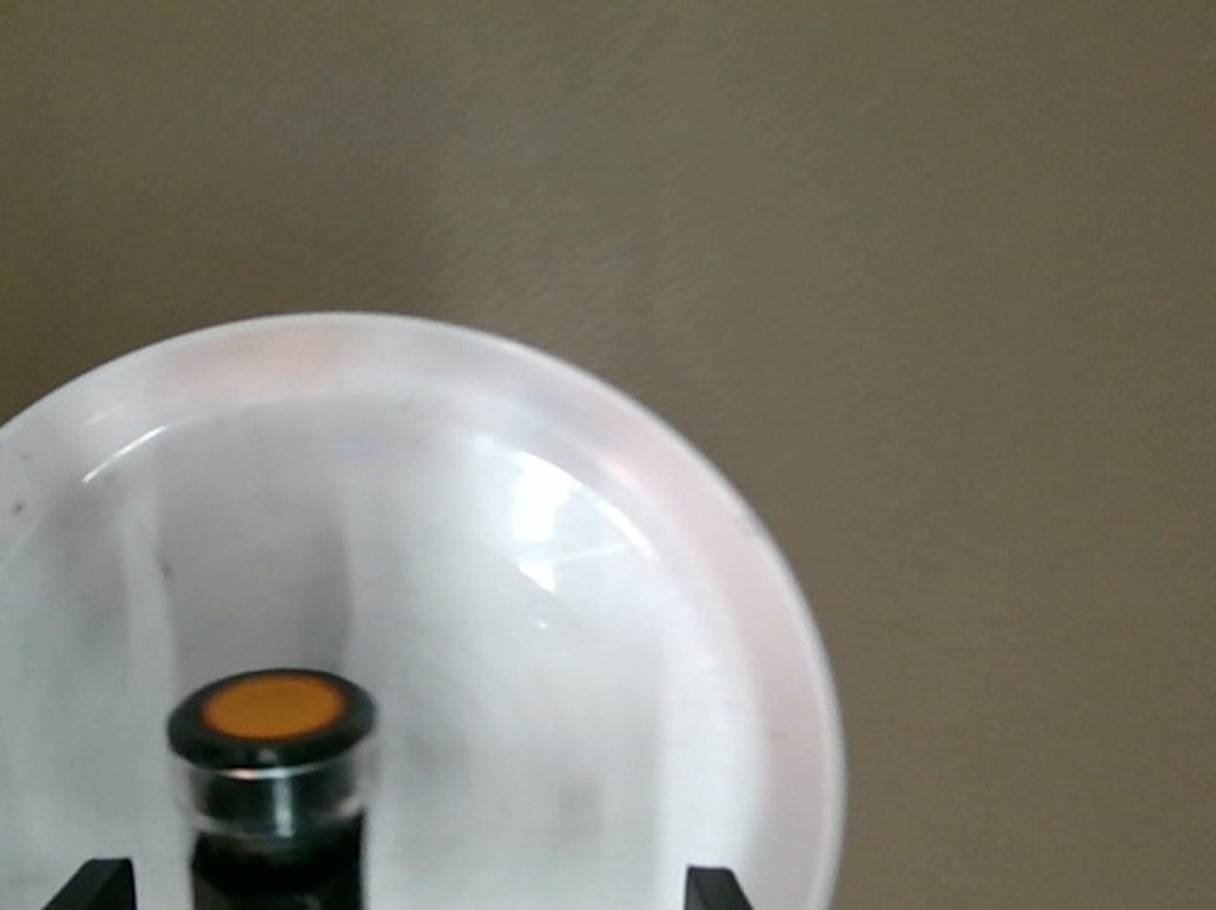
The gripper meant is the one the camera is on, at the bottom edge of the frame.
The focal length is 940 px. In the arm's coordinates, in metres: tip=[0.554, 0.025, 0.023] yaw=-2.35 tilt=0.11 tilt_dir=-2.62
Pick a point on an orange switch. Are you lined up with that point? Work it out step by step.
Orange switch: at (273, 860)
Where the gripper would land: (413, 837)
Gap right in the image ≈ -0.024 m
Gap up in the image ≈ 0.011 m (measured parallel to the ground, though from here the point appears below the landing spot)
Image right, in the arm's axes = (cos(yaw), sin(yaw)) = (cos(-2.35), sin(-2.35)) = (-0.703, -0.711)
Image up, in the arm's axes = (-sin(yaw), cos(yaw)) = (0.711, -0.703)
Move = gap right × image right + gap up × image up = -0.024 × (-0.703, -0.711) + 0.011 × (0.711, -0.703) = (0.025, 0.009) m
Target = tip + move = (0.554, 0.025) + (0.025, 0.009) = (0.579, 0.034) m
Distance to move = √(0.025² + 0.009²) = 0.027 m
Lined up (within 0.02 m)? 0.027 ≥ 0.02, so no
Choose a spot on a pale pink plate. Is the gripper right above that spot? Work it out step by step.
Pale pink plate: at (499, 523)
Where the gripper would land: (413, 837)
Gap right in the image ≈ 0.017 m
Gap up in the image ≈ 0.062 m
Image right, in the arm's axes = (cos(yaw), sin(yaw)) = (cos(-2.35), sin(-2.35)) = (-0.703, -0.711)
Image up, in the arm's axes = (-sin(yaw), cos(yaw)) = (0.711, -0.703)
Move = gap right × image right + gap up × image up = 0.017 × (-0.703, -0.711) + 0.062 × (0.711, -0.703) = (0.032, -0.056) m
Target = tip + move = (0.554, 0.025) + (0.032, -0.056) = (0.586, -0.031) m
Distance to move = √(0.032² + (-0.056)²) = 0.064 m
Lined up (within 0.02 m)? 0.064 ≥ 0.02, so no
